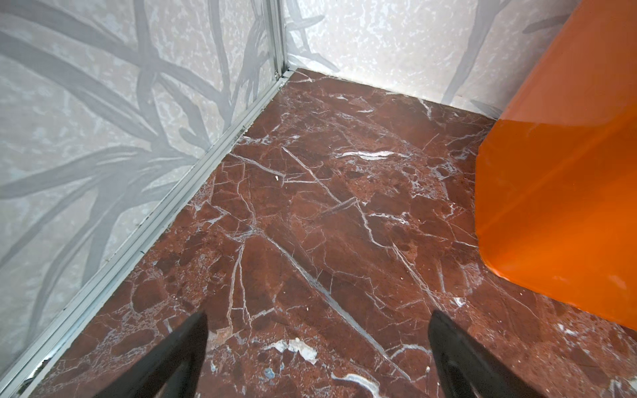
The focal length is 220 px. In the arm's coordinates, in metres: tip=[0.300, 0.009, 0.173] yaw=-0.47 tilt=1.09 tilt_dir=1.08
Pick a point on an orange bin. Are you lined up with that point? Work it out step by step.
Orange bin: pixel (556, 169)
Where the gripper would land if lowered straight down: (309, 352)
Offset right in the image ≈ 0.214 m
Offset up in the image ≈ 0.118 m
Image right, in the arm's axes = (cos(yaw), sin(yaw)) = (cos(-0.47), sin(-0.47)) = (0.892, -0.453)
Image up, in the arm's axes = (-sin(yaw), cos(yaw)) = (0.453, 0.892)
Move = offset right · image right + offset up · image up = 0.214 · (0.892, -0.453) + 0.118 · (0.453, 0.892) = (0.244, 0.008) m
Goal = tip + move = (0.300, 0.009) + (0.244, 0.008) = (0.544, 0.017) m
Length of the move = √(0.244² + 0.008²) = 0.244 m
Lined up (within 0.02 m)? 0.244 ≥ 0.02, so no
